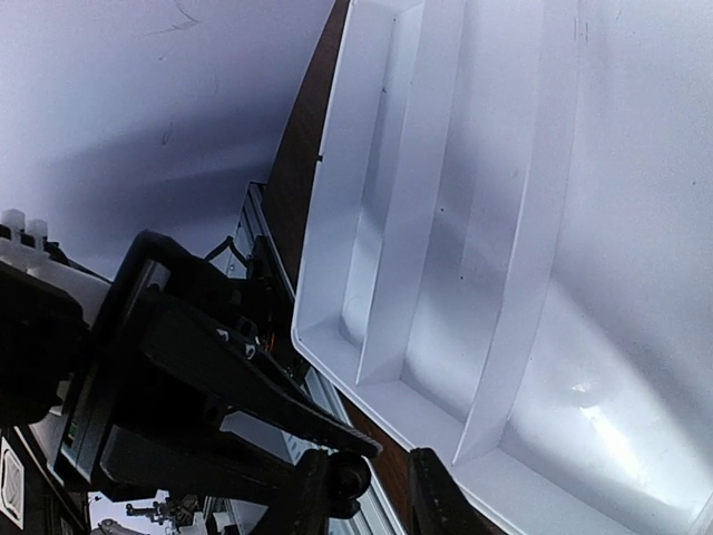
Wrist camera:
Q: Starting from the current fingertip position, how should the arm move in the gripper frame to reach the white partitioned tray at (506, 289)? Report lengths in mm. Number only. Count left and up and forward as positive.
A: [-51, +26, +55]
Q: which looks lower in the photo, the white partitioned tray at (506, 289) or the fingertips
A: the fingertips
